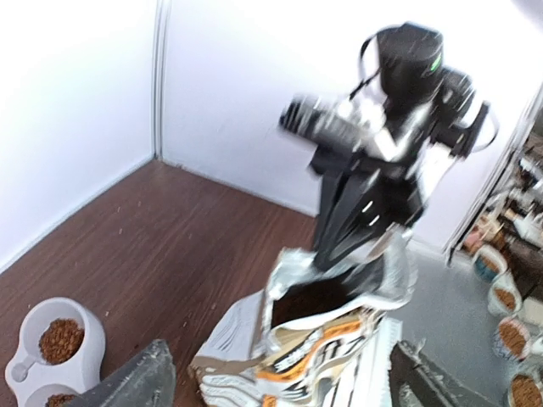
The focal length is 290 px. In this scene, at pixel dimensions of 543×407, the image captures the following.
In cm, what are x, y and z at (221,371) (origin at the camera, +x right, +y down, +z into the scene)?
(-5.1, 14.1, 22.3)

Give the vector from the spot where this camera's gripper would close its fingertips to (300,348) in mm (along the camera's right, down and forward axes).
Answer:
(15, 47, 101)

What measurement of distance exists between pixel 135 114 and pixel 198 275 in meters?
0.546

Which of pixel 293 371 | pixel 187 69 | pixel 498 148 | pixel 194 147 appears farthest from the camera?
pixel 194 147

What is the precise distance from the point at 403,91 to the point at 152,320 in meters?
0.512

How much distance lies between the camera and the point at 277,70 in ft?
2.227

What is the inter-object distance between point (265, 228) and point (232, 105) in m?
0.363

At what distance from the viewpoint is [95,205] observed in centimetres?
65.4

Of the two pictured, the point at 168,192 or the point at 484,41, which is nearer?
the point at 484,41

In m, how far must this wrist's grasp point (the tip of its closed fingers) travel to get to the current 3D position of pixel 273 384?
0.141

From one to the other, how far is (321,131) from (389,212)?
0.348 ft

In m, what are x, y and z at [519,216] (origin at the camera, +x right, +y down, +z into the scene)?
(1.151, 0.021, 1.031)

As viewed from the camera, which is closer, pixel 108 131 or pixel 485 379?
pixel 485 379

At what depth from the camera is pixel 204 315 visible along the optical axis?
495mm

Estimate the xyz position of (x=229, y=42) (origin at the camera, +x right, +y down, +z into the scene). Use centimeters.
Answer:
(-13.3, -45.8, 67.3)

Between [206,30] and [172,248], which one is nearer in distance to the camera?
[172,248]

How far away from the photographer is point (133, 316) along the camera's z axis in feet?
1.491

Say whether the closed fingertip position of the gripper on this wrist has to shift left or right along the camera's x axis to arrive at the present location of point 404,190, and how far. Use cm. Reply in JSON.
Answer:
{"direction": "right", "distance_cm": 9.9}

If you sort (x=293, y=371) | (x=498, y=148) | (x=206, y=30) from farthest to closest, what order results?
(x=206, y=30) > (x=498, y=148) > (x=293, y=371)

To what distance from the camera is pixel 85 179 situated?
0.652 meters

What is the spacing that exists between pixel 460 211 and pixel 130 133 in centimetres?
100.2

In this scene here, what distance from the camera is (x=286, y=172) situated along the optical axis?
825mm

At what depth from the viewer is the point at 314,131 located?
0.552 feet

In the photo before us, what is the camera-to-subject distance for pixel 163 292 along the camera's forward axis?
20.14 inches

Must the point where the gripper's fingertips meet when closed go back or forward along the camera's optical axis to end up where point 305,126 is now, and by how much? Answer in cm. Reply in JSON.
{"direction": "forward", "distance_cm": 7.5}

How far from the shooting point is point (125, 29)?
58.3cm

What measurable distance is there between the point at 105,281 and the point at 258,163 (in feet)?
1.752
